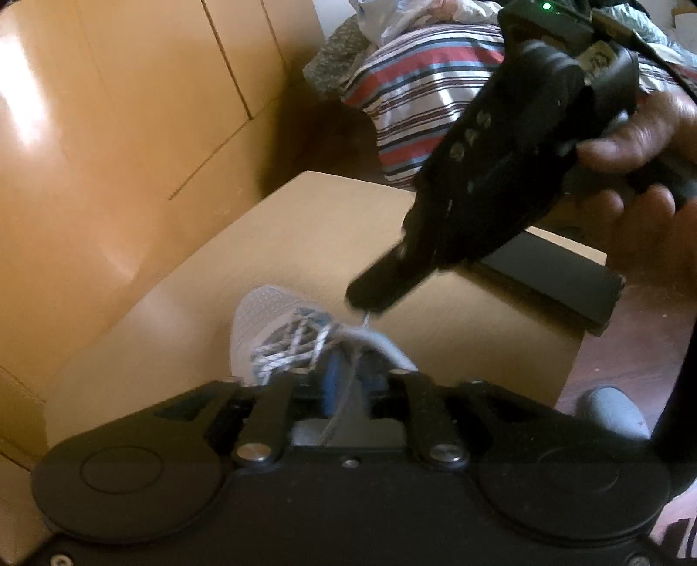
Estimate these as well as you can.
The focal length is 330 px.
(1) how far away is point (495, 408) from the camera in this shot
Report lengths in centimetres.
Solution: 7.7 centimetres or so.
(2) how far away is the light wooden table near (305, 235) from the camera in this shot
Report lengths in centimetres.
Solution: 42.6 centimetres or so.
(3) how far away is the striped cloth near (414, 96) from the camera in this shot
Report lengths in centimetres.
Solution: 50.7 centimetres or so.
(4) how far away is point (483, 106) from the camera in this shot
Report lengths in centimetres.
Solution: 9.4 centimetres or so.
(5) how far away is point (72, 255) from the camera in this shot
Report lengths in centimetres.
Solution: 34.0 centimetres or so.
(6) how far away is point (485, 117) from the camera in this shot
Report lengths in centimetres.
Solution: 9.4 centimetres or so.
